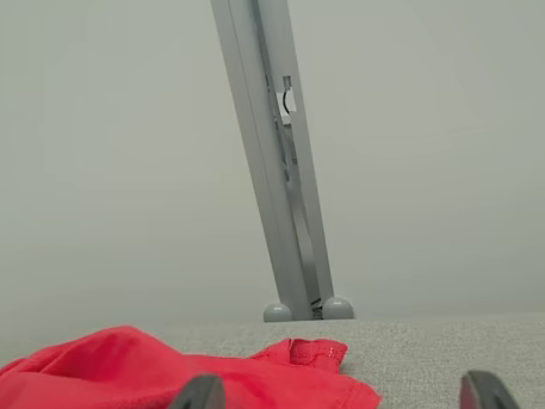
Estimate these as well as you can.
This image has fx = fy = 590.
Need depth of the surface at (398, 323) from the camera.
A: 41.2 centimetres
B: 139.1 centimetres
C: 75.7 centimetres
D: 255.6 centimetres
A: 41.2 centimetres
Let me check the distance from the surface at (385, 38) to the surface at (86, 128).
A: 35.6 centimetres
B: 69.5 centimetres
A: 35.6 centimetres
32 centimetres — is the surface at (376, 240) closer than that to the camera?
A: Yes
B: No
B: No
